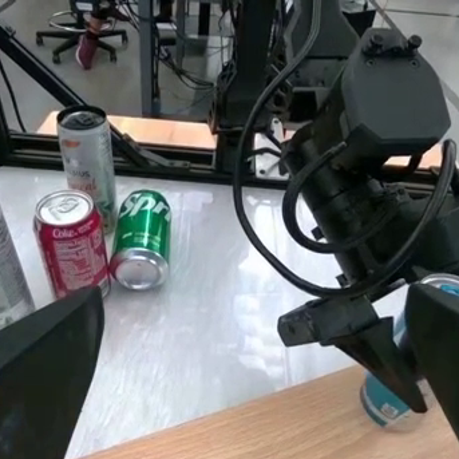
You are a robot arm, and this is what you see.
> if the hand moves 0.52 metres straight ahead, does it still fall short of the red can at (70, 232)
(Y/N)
N.
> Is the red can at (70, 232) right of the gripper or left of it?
Left.
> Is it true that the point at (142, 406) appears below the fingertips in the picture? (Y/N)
Y.
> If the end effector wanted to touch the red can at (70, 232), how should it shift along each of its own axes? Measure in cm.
14.7 centimetres to the left, 8.2 centimetres down, 29.1 centimetres forward.
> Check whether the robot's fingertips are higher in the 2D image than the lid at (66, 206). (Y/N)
N.
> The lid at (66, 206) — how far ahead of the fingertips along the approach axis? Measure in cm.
31.5 centimetres.
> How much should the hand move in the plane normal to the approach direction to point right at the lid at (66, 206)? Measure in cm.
15.6 centimetres to the left, 6.4 centimetres down.
